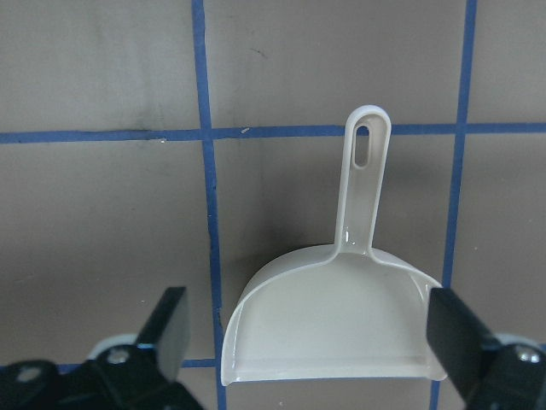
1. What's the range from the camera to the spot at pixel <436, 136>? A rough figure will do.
0.38 m
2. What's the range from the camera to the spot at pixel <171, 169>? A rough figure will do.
0.38 m
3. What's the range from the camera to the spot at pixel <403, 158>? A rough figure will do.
0.38 m
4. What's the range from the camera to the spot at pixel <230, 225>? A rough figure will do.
0.39 m
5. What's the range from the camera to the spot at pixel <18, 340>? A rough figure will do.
0.40 m
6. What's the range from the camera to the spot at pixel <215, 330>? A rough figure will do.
0.40 m
